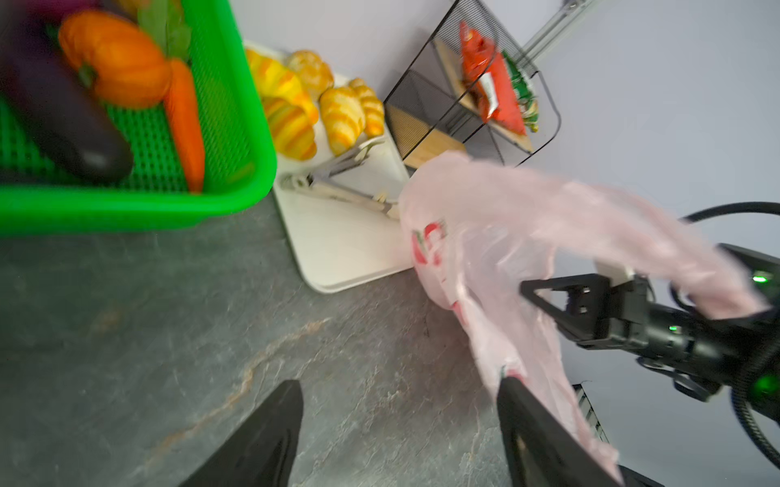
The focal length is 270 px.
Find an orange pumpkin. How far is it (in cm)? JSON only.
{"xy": [104, 43], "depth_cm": 22.6}
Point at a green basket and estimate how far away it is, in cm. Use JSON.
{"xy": [150, 201], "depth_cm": 17.6}
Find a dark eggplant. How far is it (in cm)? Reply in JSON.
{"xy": [104, 154], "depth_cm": 20.8}
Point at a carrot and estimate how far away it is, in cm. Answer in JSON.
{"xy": [180, 102], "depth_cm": 28.0}
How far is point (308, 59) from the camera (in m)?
0.43
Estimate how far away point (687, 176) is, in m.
0.51
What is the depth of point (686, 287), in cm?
22.4
